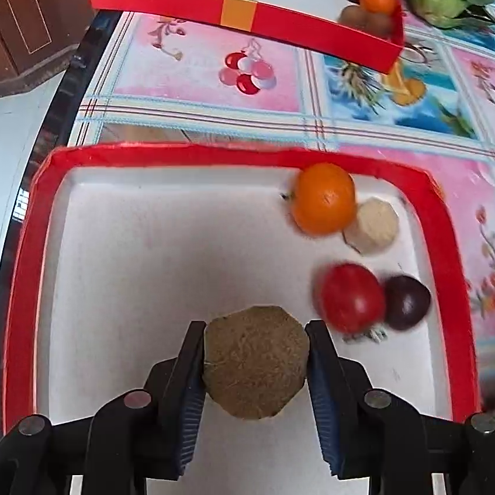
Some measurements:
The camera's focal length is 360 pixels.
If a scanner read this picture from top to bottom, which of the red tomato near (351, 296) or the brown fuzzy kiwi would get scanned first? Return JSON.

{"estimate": "the red tomato"}

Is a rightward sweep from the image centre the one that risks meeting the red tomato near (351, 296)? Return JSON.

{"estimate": "yes"}

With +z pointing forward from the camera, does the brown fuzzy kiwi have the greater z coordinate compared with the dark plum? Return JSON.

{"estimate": "no"}

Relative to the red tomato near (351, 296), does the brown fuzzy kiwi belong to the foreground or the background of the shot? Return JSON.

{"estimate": "the foreground"}

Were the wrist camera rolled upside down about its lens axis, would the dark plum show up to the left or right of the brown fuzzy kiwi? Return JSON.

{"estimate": "left"}

